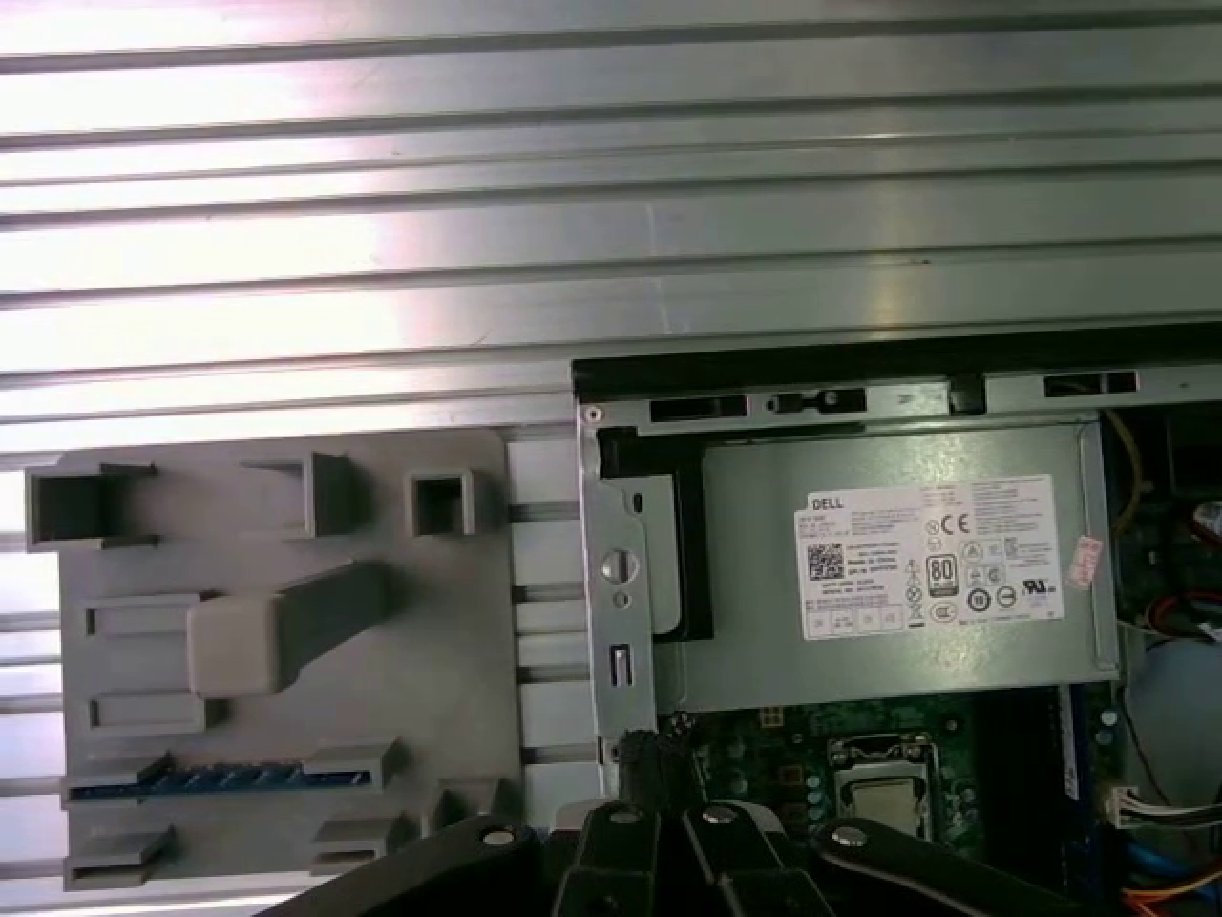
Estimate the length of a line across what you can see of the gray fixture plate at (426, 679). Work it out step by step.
Physical size ≈ 21.8 cm
Edges: (65, 666), (514, 644)
Size in pixels = sqrt((514 - 65)^2 + (666 - 644)^2) = 450 px
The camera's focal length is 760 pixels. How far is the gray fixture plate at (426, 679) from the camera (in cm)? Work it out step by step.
Depth = focal length * physical size / size in pixels = 760 * 21.8 / 450 = 36.8 cm
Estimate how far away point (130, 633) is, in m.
0.358
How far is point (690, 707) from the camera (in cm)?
21.7
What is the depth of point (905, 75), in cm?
38.5
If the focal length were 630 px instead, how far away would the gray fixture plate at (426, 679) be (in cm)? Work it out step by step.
Depth = focal length * physical size / size in pixels = 630 * 21.8 / 450 = 30.5 cm
